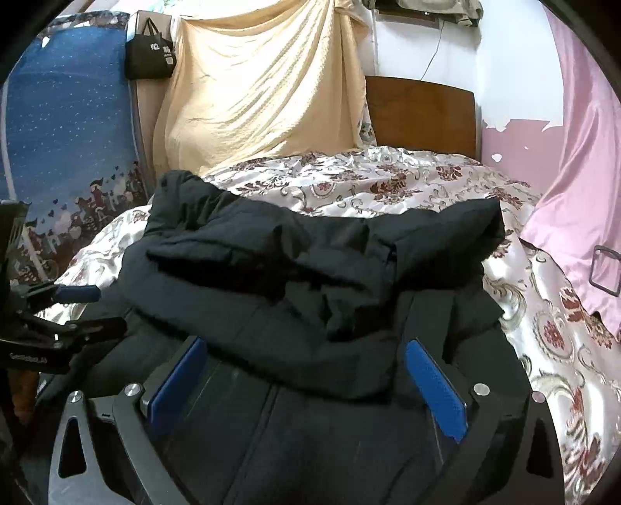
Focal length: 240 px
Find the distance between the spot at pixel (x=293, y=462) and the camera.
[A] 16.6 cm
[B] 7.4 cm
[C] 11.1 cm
[C] 11.1 cm
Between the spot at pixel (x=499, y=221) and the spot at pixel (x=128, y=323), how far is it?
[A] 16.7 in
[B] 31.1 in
[A] 16.7 in
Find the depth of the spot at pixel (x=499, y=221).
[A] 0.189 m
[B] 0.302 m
[A] 0.189 m
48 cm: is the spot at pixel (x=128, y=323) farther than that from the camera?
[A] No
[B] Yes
[A] No
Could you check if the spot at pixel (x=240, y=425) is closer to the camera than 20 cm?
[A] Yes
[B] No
[A] Yes
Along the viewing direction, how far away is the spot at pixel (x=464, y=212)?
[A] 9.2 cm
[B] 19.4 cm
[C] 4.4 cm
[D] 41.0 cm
[B] 19.4 cm
